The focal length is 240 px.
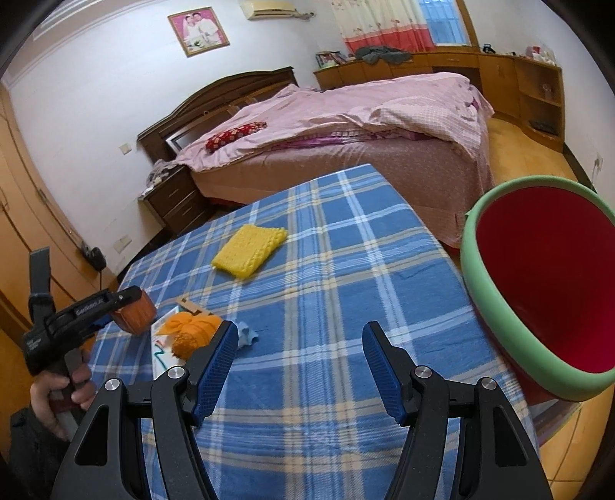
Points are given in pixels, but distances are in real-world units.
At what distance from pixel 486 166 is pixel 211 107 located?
91.77 inches

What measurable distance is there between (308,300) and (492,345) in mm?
158

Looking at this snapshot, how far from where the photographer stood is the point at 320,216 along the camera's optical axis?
0.986 ft

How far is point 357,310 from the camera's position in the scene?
18.6cm

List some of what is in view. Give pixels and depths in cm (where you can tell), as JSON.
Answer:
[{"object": "yellow foam net", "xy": [250, 250]}, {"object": "box", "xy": [135, 314], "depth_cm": 24.0}, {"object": "orange mesh wad", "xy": [192, 331]}, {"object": "paper sheet", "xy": [163, 356], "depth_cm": 19.9}, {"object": "green-rimmed red bin", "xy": [500, 308], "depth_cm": 11.1}]

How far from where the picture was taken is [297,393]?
6.05 inches

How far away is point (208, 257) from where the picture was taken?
33.5 cm

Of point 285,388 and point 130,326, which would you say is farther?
point 130,326

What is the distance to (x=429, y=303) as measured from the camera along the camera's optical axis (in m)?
0.164

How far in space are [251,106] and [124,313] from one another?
7.876 ft

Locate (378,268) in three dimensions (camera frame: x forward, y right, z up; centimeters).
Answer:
(20.8, 6.8, -0.5)

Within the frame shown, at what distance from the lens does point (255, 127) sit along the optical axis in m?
1.343

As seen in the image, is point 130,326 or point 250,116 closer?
point 130,326

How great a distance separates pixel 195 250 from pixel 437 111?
73.3 cm

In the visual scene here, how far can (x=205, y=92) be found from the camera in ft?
5.729

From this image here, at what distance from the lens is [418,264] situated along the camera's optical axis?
19.3 cm

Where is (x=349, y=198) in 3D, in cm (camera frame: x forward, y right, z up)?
(30.7, 6.3, 8.7)

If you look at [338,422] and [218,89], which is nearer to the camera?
[338,422]
